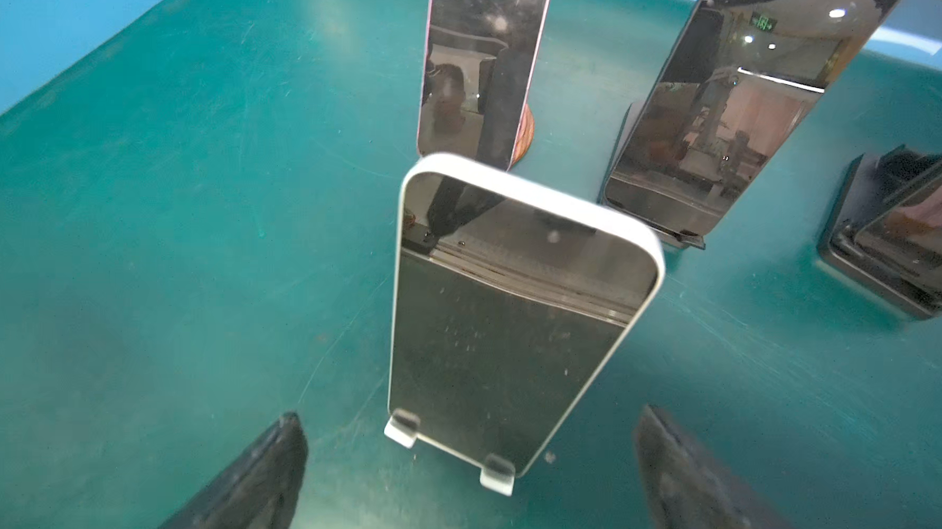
**Question:** Figure out the distance from the fingertips to the white-rimmed phone at (x=514, y=319).
Options: 4.4 cm | 7.2 cm | 11.8 cm
**Answer:** 4.4 cm

**Question:** Side offset from my fingertips to the white phone stand at (x=497, y=474)?
**Answer:** Right: 1.9 cm

**Question:** In this camera frame, is the white phone stand at (x=497, y=474) above or below where the gripper is pointing, i.e. should it move up or down?
Options: down | up
**Answer:** down

